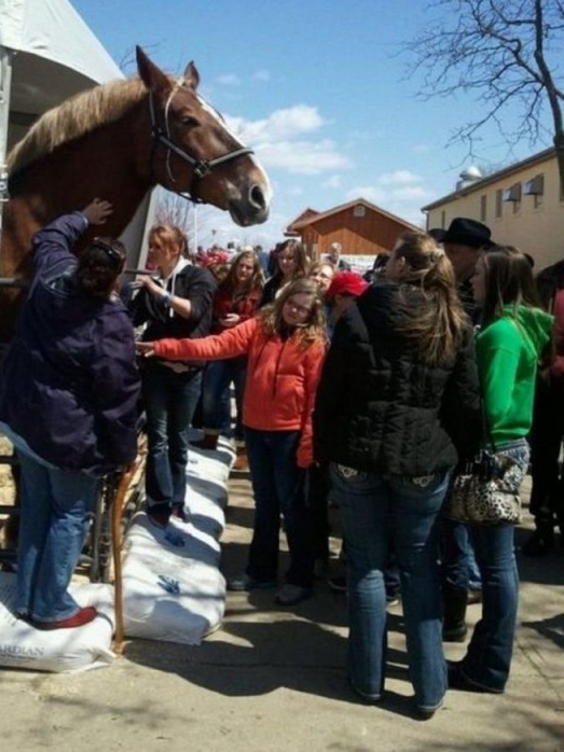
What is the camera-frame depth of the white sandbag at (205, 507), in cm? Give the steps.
Opposite edges: (188, 481), (220, 539)
True span across the line of sight ≈ 43.1 cm
Span in pixels = √((220 - 188)² + (539 - 481)²) = 66 px
Focal length ≈ 890 px
Distance from the camera = focal length × true span / span in pixels = 890 × 43.1 / 66 = 581.2 cm
